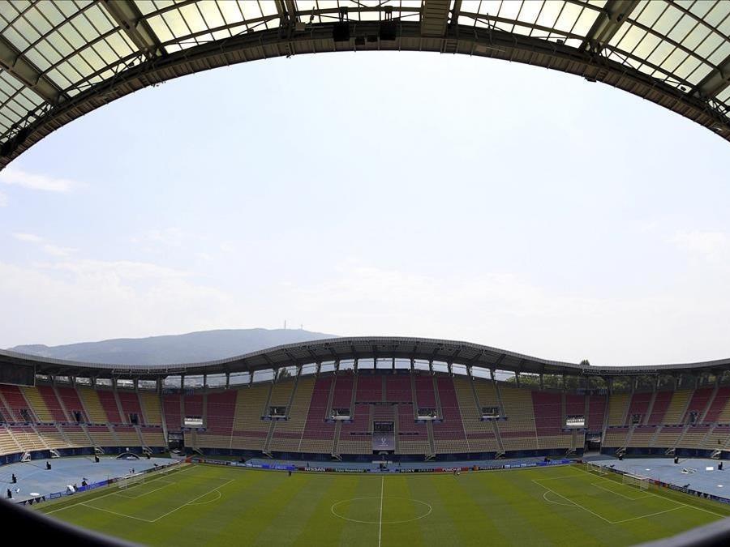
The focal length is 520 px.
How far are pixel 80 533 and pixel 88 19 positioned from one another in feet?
70.5

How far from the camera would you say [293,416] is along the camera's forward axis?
217 feet

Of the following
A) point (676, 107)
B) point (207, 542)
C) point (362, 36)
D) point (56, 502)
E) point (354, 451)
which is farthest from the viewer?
point (354, 451)

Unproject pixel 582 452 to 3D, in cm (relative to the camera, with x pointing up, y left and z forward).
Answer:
(-2176, -2650, 6214)

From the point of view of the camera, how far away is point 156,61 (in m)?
20.5

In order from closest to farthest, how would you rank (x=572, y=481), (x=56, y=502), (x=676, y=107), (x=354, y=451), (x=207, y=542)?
(x=676, y=107)
(x=207, y=542)
(x=56, y=502)
(x=572, y=481)
(x=354, y=451)

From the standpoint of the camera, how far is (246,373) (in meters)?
71.4

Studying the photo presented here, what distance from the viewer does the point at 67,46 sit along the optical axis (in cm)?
2065

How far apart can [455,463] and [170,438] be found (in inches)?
1353

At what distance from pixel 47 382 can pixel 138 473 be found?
25.5 metres

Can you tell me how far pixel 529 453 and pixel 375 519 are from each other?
3343 centimetres

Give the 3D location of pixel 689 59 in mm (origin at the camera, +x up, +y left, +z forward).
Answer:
(8443, -12829, 19952)

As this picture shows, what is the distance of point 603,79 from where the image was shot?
786 inches

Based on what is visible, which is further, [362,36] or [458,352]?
[458,352]

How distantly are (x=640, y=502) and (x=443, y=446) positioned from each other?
27354mm

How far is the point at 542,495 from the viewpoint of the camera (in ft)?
135

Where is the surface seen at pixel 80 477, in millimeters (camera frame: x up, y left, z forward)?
(-17705, 24491, 46898)

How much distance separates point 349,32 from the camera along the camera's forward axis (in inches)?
718

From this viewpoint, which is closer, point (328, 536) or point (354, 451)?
point (328, 536)

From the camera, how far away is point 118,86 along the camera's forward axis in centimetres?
2126

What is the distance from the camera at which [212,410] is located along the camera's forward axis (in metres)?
68.3

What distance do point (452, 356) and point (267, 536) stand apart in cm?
4172

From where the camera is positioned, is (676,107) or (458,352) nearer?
(676,107)
